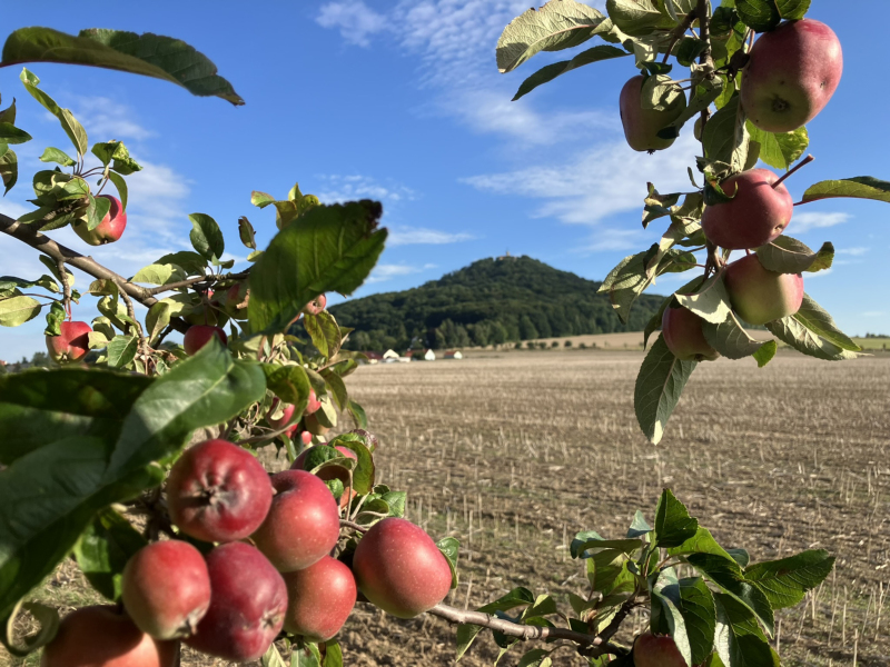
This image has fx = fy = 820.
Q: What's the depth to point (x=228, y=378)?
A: 33.0 centimetres
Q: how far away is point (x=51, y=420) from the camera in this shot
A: 34.5 centimetres
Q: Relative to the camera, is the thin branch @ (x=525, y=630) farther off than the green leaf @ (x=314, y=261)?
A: Yes
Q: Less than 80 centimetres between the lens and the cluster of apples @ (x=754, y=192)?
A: Yes
